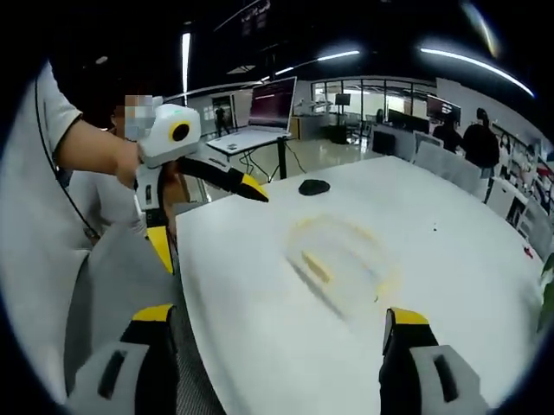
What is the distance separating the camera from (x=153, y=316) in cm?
7.3

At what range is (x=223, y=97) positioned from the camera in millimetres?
4199

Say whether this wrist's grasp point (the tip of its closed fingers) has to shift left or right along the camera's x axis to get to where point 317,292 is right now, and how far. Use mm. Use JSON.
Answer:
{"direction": "right", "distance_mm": 52}

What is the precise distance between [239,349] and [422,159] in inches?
48.06

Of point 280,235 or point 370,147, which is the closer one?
point 280,235

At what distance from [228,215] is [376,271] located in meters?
0.39

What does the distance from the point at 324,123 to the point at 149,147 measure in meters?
5.33

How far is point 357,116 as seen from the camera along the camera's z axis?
4.25 meters

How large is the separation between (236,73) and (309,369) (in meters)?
5.91

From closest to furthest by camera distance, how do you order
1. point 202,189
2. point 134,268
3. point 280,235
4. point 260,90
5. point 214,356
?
point 214,356 < point 134,268 < point 280,235 < point 260,90 < point 202,189

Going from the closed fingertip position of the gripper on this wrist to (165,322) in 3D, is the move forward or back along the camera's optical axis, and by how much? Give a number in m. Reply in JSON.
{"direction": "back", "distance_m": 0.055}

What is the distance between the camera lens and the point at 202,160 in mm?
225

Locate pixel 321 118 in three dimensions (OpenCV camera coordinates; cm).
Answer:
(121.8, -286.7, 444.3)

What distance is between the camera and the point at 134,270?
0.759 feet

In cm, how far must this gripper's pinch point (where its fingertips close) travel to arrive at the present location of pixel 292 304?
15.7

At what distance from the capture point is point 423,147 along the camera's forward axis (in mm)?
766

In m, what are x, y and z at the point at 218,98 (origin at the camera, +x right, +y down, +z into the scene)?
(-1.710, -3.474, 4.182)

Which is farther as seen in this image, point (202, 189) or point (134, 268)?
point (202, 189)

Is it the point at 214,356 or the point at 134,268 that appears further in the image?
the point at 134,268

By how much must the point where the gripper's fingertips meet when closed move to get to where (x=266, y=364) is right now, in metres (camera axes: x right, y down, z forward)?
(-0.027, 0.137, 0.058)

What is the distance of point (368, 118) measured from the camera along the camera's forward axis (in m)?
4.07

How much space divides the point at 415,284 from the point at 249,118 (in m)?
0.97

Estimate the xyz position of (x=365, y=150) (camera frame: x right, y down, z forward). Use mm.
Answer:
(2109, -1687, 3800)

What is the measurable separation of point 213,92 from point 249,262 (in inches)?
218.74

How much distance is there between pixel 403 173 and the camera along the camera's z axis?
26.68 inches

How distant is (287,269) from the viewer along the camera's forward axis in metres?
0.32

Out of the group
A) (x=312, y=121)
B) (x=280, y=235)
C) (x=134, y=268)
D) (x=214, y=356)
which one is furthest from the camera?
(x=312, y=121)
